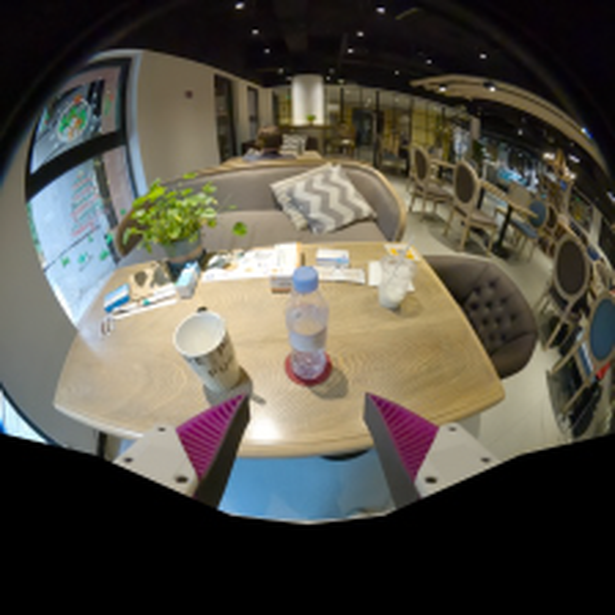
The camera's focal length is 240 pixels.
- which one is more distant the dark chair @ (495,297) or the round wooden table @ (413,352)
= dark chair
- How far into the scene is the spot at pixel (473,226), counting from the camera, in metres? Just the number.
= 2.643
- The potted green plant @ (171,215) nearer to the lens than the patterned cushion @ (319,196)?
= Yes
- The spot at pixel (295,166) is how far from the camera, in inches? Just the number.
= 54.9
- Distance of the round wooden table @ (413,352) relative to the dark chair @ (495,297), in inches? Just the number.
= 25.3
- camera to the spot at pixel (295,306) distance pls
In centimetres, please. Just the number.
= 30.9
